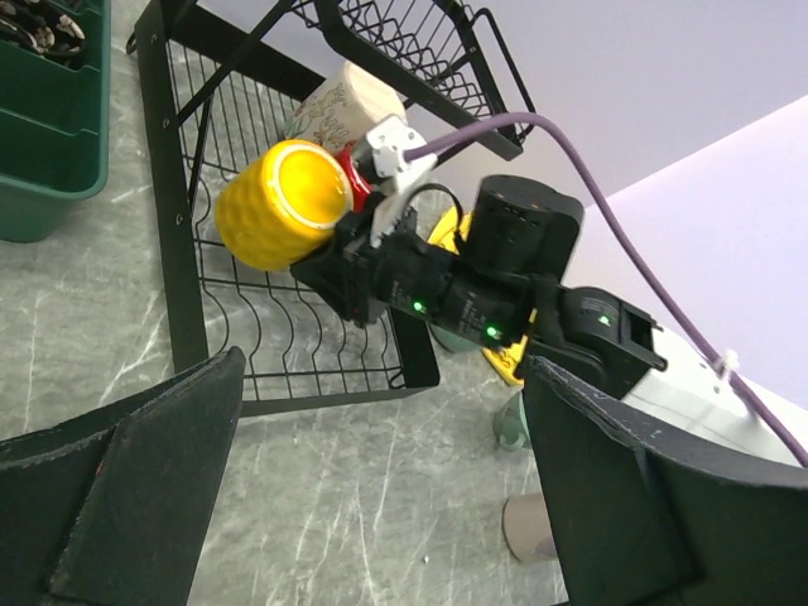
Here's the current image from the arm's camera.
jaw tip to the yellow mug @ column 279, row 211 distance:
244 millimeters
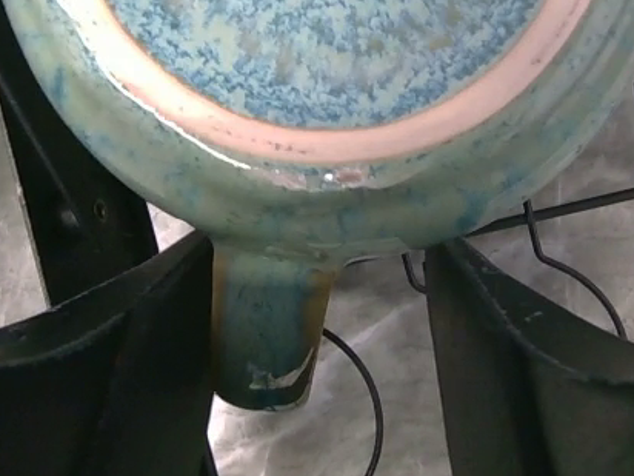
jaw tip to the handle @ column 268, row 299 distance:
51 millimeters
